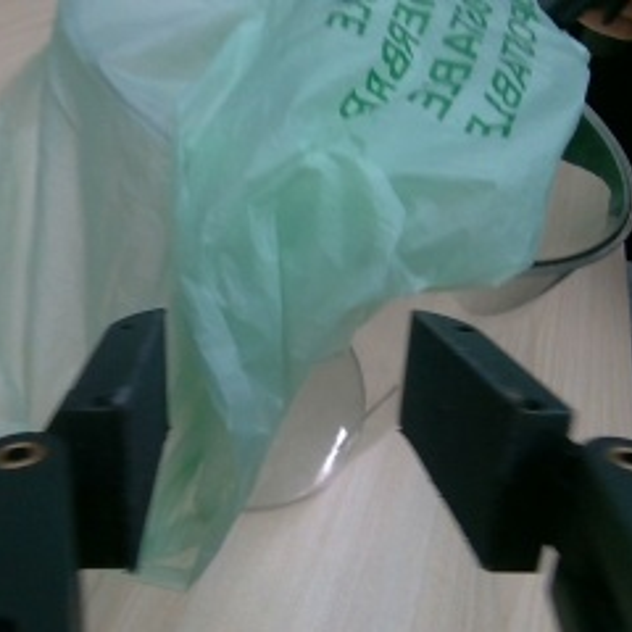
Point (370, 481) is 0.000 metres above the table.
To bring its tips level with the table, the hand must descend 0.138 metres.
